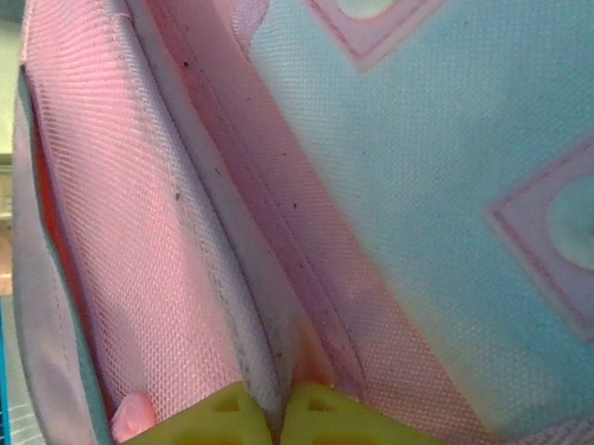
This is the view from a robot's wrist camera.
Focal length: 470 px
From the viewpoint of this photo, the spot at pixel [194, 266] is 9.0 cm away.
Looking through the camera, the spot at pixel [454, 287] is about 9.3 cm away.
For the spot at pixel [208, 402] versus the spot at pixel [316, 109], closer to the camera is the spot at pixel [208, 402].
